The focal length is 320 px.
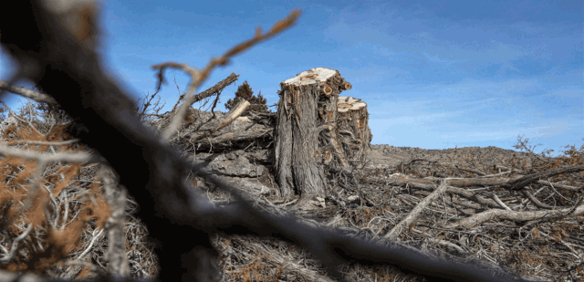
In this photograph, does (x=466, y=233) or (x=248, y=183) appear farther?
(x=248, y=183)

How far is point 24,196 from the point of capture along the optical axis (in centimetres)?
256

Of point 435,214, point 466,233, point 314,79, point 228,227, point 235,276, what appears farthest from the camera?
point 314,79

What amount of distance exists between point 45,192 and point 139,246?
1.59 metres

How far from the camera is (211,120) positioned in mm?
7719

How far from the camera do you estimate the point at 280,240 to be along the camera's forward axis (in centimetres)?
58

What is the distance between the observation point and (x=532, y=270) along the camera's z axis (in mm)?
4070

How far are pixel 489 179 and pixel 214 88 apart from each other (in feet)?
19.3

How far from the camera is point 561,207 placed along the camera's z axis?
5477 millimetres

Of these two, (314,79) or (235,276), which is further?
(314,79)

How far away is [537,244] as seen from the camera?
486cm

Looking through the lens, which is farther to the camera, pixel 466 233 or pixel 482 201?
pixel 482 201

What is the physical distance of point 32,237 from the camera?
2.19 metres

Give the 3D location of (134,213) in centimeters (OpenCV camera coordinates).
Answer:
(-26, 12, 54)

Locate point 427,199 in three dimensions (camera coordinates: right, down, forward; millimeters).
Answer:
(2301, 992, 5508)

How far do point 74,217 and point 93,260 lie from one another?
69 cm

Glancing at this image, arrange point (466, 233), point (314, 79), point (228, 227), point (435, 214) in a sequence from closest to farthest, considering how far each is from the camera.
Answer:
point (228, 227) → point (466, 233) → point (435, 214) → point (314, 79)

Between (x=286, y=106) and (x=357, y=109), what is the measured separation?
223 cm

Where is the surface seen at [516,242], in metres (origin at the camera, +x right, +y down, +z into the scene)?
(3.28, 1.48, 4.73)

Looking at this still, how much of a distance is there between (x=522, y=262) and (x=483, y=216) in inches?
39.9

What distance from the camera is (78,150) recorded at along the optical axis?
8.86 ft

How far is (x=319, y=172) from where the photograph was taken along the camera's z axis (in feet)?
21.2

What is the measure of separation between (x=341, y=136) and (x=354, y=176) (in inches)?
60.5
